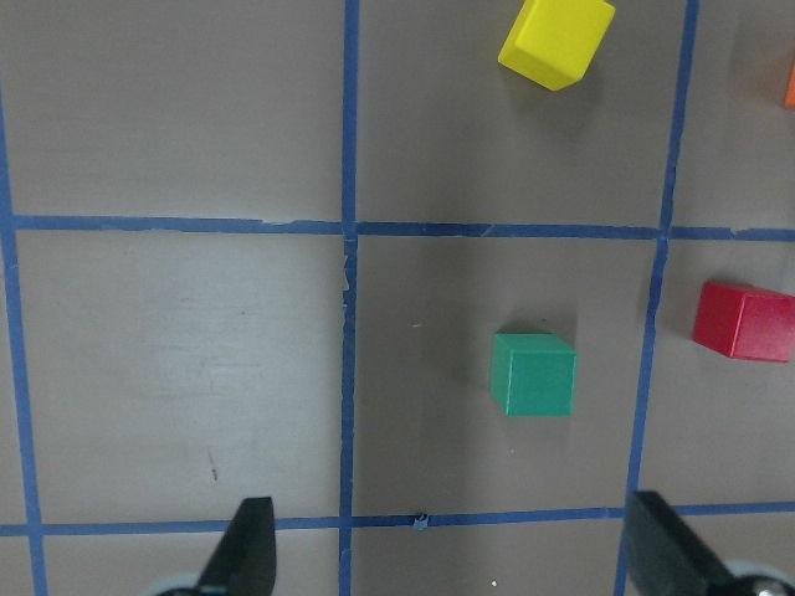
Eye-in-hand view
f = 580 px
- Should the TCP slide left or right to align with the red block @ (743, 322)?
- My answer: right.
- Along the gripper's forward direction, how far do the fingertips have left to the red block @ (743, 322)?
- Looks like 25.9 cm.
